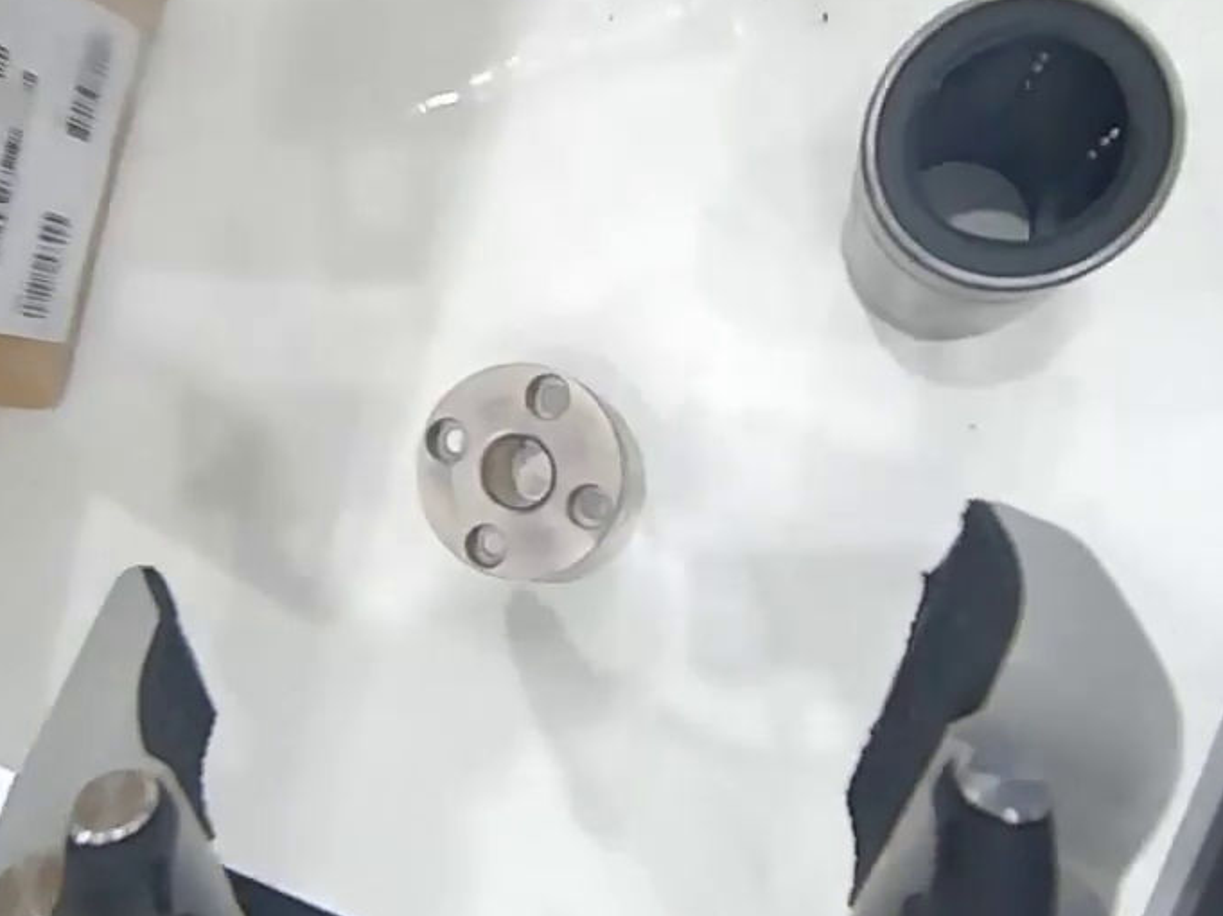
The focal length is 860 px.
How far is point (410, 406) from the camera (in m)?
0.252
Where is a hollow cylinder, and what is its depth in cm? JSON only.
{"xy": [1011, 157], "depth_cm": 18.1}
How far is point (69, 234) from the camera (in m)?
0.260
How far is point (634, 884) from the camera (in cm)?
24.9
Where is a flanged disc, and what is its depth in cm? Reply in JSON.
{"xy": [530, 471], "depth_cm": 23.3}
